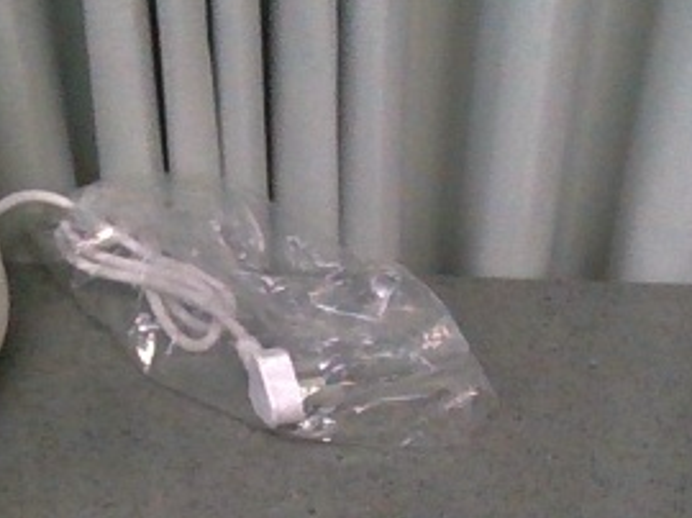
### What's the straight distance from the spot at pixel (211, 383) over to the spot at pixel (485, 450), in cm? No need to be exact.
13 centimeters

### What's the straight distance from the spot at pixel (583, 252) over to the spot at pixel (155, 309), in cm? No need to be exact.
27 centimeters

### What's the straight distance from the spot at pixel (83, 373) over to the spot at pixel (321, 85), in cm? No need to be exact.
19 centimeters

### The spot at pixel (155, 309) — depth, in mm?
505 millimeters

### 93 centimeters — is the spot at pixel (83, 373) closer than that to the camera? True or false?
true

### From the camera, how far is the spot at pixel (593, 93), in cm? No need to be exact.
58 centimeters

